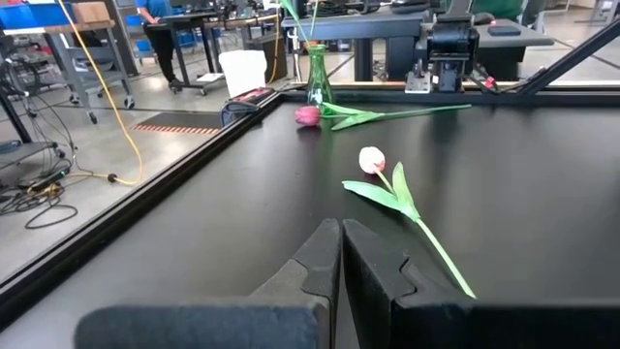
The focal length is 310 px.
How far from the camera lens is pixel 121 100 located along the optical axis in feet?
13.406

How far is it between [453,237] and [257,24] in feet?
16.034

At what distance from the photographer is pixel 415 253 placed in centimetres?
28.3

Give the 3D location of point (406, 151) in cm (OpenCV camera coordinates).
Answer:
(13.7, -3.7, 45.8)

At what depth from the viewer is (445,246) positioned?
0.288 metres

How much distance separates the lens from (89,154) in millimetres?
2699

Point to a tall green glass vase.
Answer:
(317, 82)

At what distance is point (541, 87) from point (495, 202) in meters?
0.391

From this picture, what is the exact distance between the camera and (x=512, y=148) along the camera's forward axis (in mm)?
440

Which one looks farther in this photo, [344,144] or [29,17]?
[29,17]

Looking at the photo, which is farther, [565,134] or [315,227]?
[565,134]

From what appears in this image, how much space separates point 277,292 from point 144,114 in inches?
158.86

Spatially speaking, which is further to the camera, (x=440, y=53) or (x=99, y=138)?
(x=99, y=138)

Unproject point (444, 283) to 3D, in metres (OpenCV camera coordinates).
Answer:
(0.105, 0.085, 0.251)

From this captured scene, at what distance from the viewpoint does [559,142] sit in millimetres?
443

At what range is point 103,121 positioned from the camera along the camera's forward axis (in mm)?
3445

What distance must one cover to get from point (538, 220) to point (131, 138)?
10.881 ft

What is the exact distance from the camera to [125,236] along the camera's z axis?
34.6 cm
